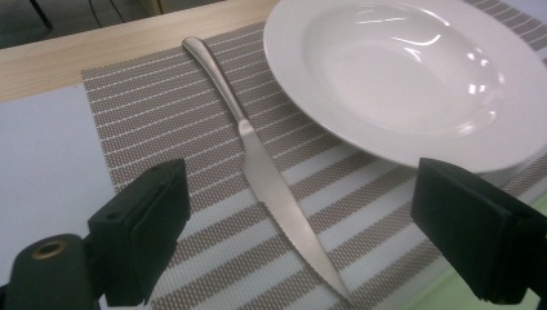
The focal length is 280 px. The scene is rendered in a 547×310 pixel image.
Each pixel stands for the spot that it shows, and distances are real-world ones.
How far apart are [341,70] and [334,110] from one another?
0.227 ft

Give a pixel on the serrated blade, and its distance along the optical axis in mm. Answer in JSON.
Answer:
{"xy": [271, 175], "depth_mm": 177}

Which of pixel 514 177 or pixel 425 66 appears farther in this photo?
pixel 425 66

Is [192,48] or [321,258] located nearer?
[321,258]

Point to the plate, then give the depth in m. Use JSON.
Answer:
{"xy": [413, 71], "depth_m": 0.237}

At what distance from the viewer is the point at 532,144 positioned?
167 mm

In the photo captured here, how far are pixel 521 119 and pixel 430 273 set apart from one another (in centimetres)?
12.2

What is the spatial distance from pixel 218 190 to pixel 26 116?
0.14 metres

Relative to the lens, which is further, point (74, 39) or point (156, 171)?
point (74, 39)

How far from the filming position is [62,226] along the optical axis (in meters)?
0.15

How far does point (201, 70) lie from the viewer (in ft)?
0.75

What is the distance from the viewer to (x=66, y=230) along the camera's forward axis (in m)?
0.15

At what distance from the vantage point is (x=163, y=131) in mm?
192

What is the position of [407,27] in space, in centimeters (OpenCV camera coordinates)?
(12.2, -11.7, 25.5)

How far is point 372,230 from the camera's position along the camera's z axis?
16.3 cm

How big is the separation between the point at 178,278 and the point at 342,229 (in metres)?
0.09

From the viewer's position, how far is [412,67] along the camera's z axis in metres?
0.24

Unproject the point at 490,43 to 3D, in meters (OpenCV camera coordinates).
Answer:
(0.180, -0.093, 0.230)

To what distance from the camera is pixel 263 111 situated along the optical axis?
0.21m
